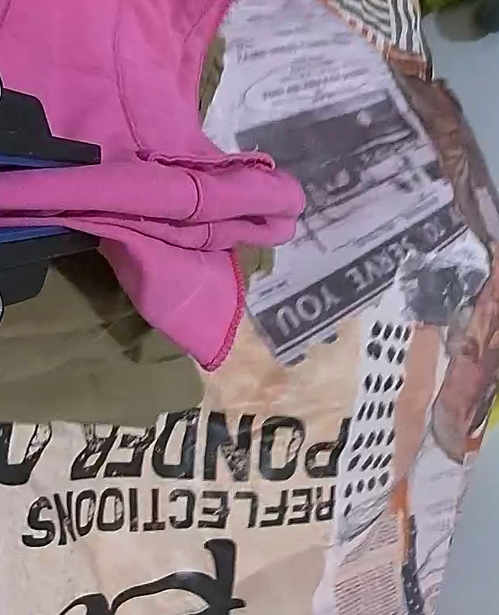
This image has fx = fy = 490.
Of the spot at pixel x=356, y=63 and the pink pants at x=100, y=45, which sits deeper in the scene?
the spot at pixel x=356, y=63

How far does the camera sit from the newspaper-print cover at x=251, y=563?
26.0cm

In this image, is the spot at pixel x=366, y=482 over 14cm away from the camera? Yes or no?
yes

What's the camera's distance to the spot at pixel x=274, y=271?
29.8cm

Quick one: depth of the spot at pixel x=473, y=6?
116.5cm

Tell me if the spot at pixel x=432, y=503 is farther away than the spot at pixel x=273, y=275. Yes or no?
yes

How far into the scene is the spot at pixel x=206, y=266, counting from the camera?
13.5cm

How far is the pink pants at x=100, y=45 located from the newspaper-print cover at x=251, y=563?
27.2cm

